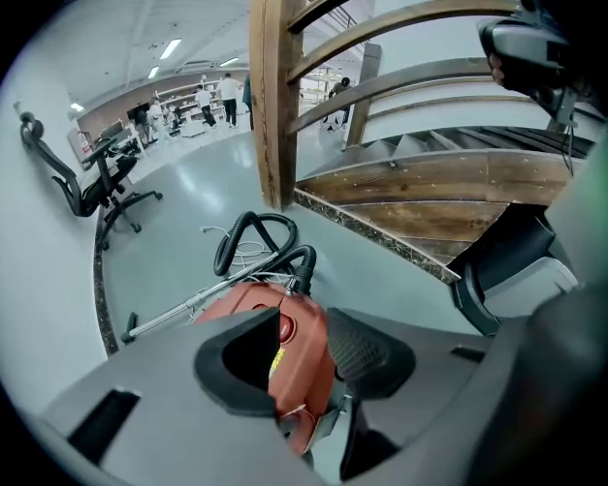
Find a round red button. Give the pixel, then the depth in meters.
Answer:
(285,327), 0.161 meters

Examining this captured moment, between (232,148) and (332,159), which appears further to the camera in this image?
(232,148)

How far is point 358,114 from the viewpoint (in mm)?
1266

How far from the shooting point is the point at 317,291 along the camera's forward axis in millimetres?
630

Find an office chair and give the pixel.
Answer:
(99, 183)

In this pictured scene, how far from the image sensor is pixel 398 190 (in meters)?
0.56

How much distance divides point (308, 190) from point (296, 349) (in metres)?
0.84

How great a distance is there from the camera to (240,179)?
115.1 cm

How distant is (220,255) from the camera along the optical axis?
2.145 ft

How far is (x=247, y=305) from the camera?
7.06 inches

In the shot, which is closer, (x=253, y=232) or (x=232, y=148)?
(x=253, y=232)

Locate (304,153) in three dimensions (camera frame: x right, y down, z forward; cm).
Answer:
(0.1, -108.8, 160.1)

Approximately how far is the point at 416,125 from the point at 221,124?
556.0cm

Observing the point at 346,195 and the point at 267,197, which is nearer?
the point at 346,195

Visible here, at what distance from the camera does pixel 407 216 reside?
0.60 meters

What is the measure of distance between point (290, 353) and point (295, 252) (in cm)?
42.7

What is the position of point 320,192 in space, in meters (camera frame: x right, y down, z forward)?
(0.096, -0.296, 0.818)

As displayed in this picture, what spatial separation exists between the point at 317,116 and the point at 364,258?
695 millimetres

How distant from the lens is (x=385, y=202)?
2.064 ft
